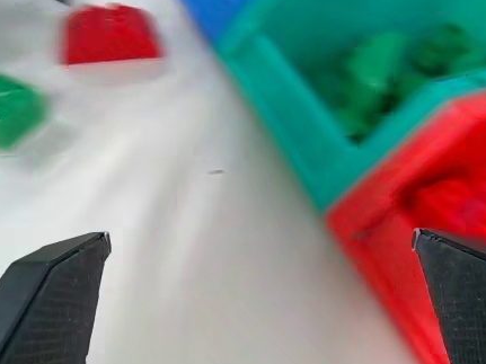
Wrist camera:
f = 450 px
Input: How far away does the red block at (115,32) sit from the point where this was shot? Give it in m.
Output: 0.269 m
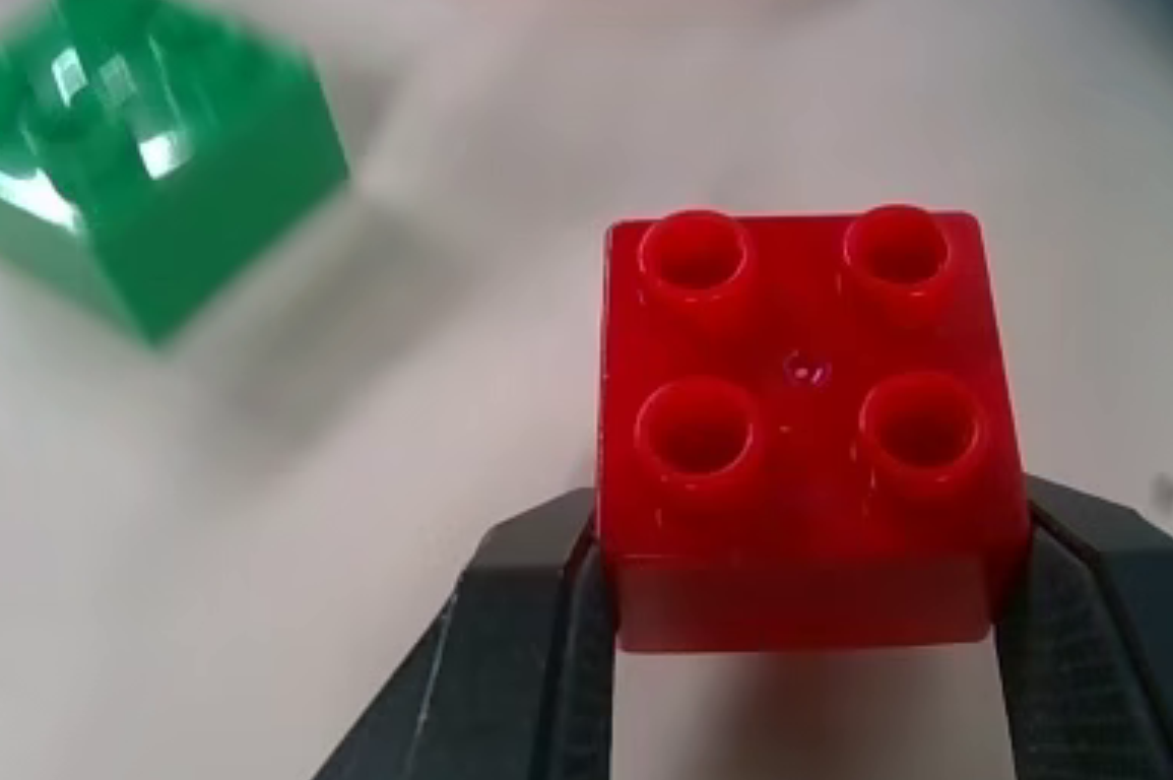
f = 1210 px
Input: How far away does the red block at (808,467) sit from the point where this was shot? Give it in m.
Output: 0.087 m
